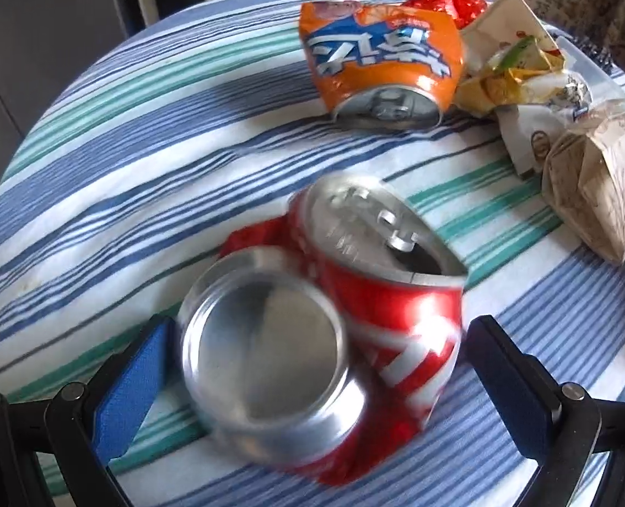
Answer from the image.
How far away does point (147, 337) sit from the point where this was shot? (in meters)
0.094 meters.
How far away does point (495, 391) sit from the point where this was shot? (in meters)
0.086 meters.
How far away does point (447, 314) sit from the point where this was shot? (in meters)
0.084 meters.
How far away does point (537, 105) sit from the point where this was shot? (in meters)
0.136 meters.
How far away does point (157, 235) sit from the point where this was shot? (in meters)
0.136 meters.
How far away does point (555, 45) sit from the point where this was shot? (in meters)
0.138 meters.
